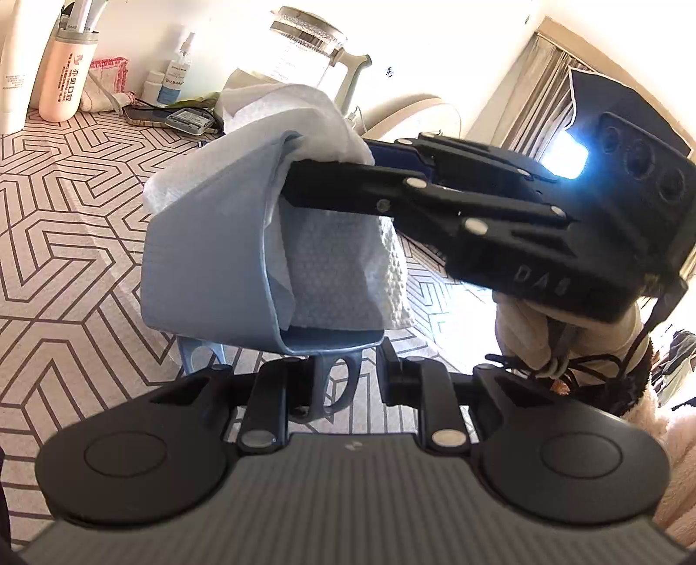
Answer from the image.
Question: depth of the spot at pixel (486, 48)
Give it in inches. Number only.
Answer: 57.7

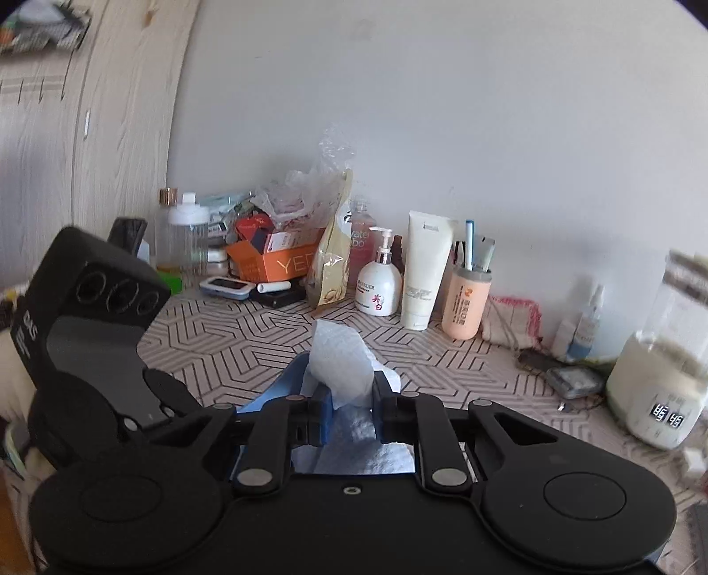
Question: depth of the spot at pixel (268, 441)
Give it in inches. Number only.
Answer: 2.9

